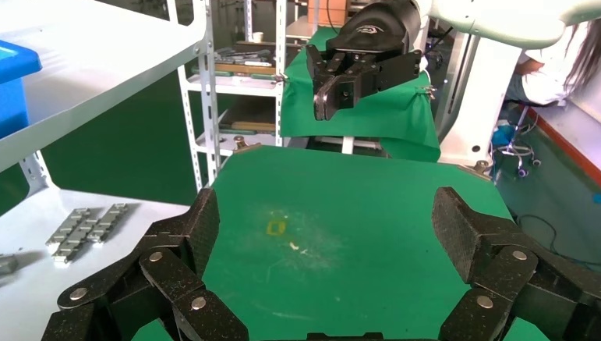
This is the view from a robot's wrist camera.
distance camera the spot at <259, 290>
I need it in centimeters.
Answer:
The spot at <259, 290> lies at roughly 47.5 centimeters from the camera.
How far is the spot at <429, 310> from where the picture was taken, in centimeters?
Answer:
From the viewpoint of this photo, the spot at <429, 310> is 46.4 centimeters away.
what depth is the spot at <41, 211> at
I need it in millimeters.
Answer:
The camera sees the spot at <41, 211> at a depth of 717 millimeters.
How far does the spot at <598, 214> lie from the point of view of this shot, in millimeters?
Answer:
From where the picture was taken, the spot at <598, 214> is about 1962 millimeters away.
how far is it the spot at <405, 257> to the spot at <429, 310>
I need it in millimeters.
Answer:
distance from the spot at <405, 257> to the spot at <429, 310> is roughly 96 millimeters
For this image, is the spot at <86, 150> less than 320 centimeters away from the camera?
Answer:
Yes.
